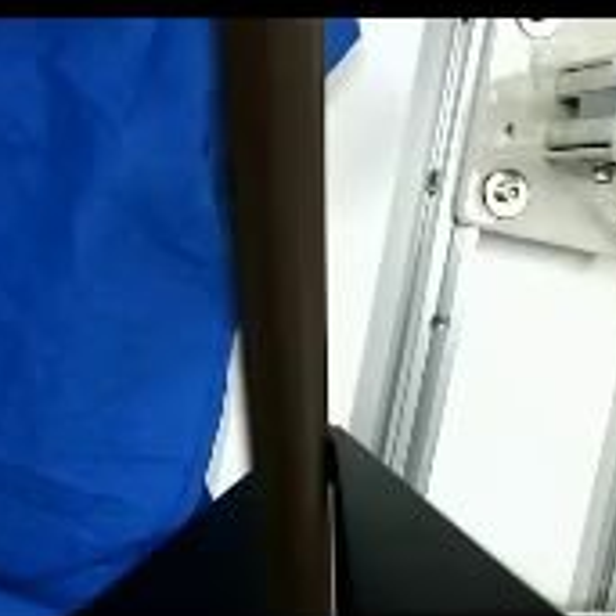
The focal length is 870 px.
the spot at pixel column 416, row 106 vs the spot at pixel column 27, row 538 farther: The spot at pixel column 416, row 106
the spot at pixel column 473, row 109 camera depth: 0.329 m
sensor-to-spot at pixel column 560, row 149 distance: 0.332 m
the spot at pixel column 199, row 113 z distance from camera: 0.272 m
